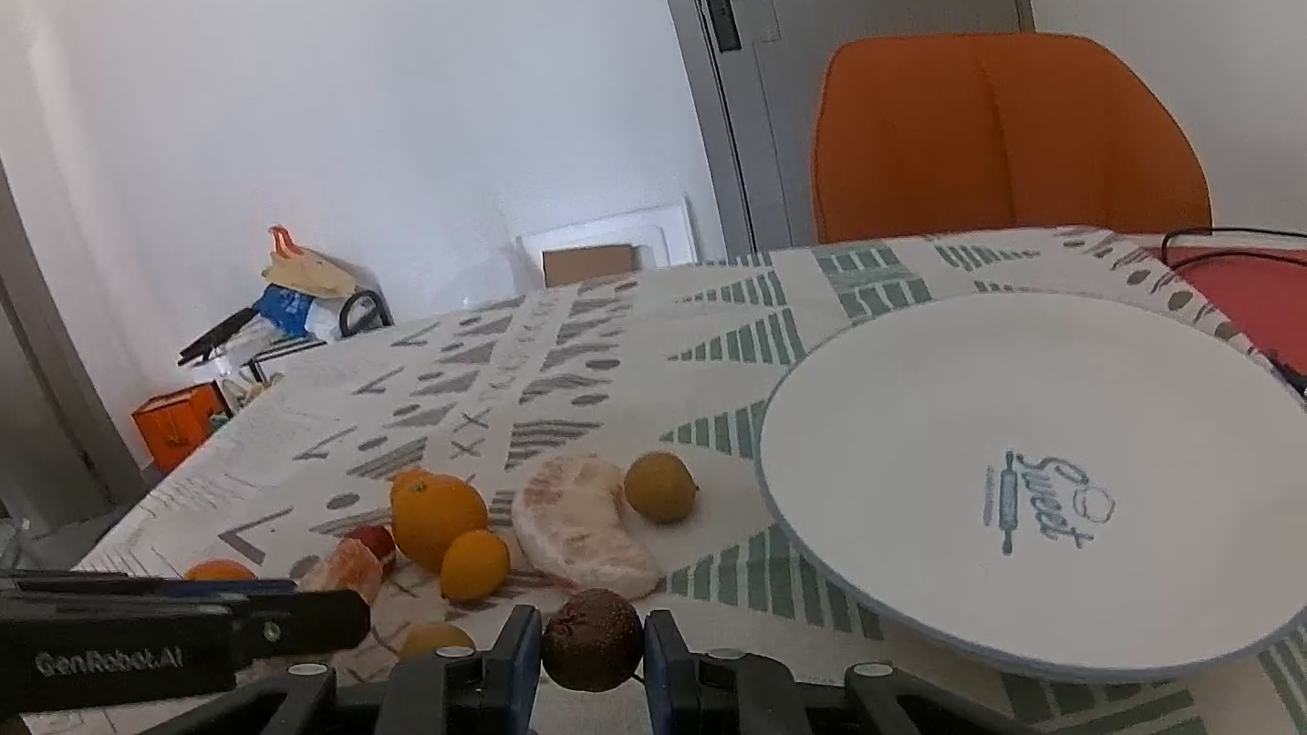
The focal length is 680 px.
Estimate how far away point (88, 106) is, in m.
1.680
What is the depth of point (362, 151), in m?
1.697
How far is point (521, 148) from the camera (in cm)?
163.0
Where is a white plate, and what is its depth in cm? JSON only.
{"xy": [1034, 488], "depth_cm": 20.6}
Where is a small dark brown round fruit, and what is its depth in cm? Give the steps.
Pixel: (594, 640)
Opposite edges: (593, 589), (593, 692)
Size in the image = 692 - 589 = 103 px
Real size ≈ 2.0 cm
Depth = focal length * real size / size in the image = 680 * 2.0 / 103 = 13.2 cm
